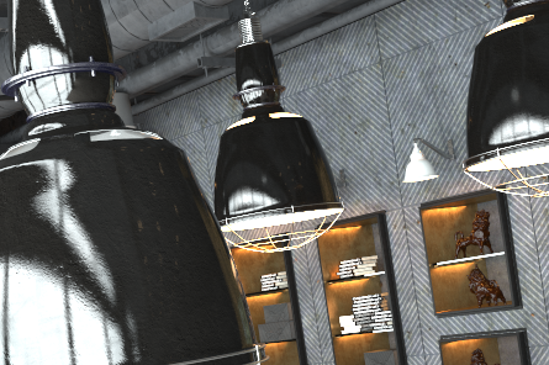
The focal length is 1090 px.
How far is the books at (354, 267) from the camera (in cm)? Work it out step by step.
Endpoints: (338, 267), (375, 266)
True size ≈ 29.6 cm
Size in the image = sqrt((375 - 338)^2 + (267 - 266)^2) = 37 px
Depth = focal length * true size / size in the image = 1090 * 29.6 / 37 = 872.0 cm
